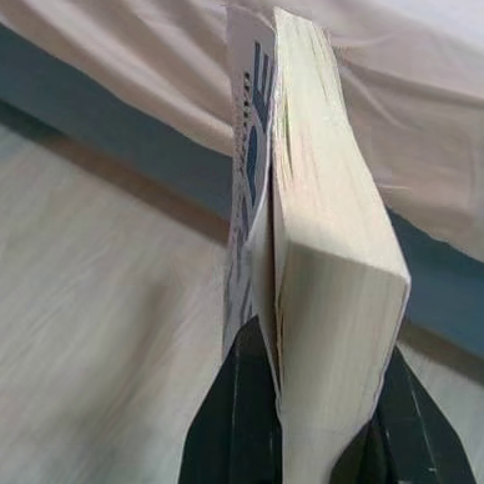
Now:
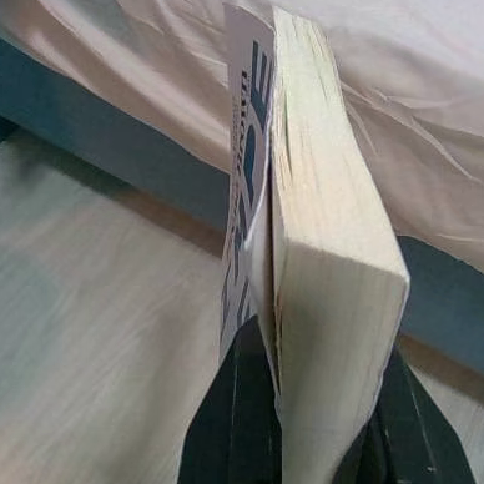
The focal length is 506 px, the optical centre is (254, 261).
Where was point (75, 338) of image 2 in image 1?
[5, 293]
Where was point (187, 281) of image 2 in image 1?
[124, 232]
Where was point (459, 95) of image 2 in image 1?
[383, 34]
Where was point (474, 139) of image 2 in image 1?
[398, 81]
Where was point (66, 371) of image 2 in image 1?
out of view
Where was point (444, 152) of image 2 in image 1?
[369, 96]
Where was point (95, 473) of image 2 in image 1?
[29, 428]
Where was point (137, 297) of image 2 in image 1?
[71, 249]
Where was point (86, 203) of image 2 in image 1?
[14, 151]
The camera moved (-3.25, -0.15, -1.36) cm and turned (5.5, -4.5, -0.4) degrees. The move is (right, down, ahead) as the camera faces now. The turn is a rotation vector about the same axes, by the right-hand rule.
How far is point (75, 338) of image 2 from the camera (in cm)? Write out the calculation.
Same point in image 1: (5, 293)
Lens distortion: small
With the camera's turn undone = (5, 293) rotated by (-5.5, 4.5, 0.4) degrees = (50, 339)
Shift in x = 50 - 75 = -25 px
Pixels from centre = 50 - 254 = -204 px
Depth = (focal length × move right - pixels from centre × move ahead) / shift = (506 × (-3.25) - (-204) × (-1.36)) / (-25) = (-1644.5 - 277.44) / (-25) = -1921.94 / (-25) = 76.9 cm
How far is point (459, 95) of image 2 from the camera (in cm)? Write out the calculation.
Same point in image 1: (383, 34)
Lens distortion: small
With the camera's turn undone = (383, 34) rotated by (-5.5, 4.5, 0.4) degrees = (422, 87)
Shift in x = 422 - 459 = -37 px
Pixels from centre = 422 - 254 = 168 px
Depth = (focal length × move right - pixels from centre × move ahead) / shift = (506 × (-3.25) - 168 × (-1.36)) / (-37) = (-1644.5 - (-228.48)) / (-37) = -1416.02 / (-37) = 38.3 cm
